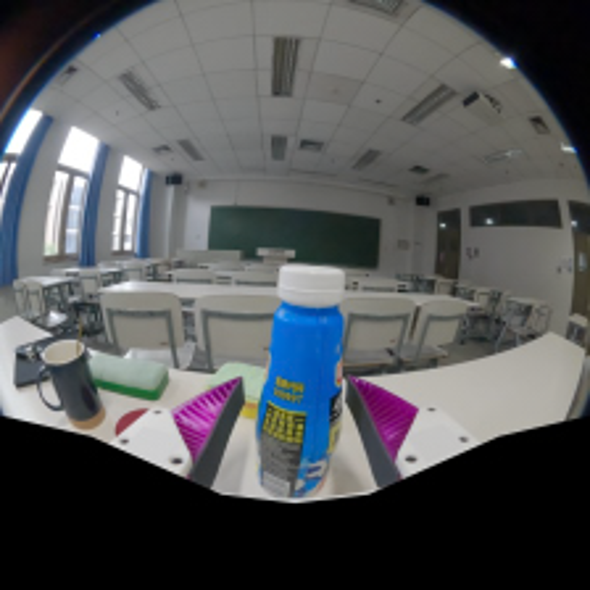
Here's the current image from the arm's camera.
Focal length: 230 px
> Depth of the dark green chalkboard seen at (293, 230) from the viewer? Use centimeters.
572.5 centimeters
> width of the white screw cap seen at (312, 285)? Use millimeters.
20 millimeters
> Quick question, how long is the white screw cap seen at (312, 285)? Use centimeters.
3.4 centimeters
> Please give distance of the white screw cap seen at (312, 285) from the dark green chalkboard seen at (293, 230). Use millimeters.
5836 millimeters
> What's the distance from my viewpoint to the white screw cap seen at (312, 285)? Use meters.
0.117 meters
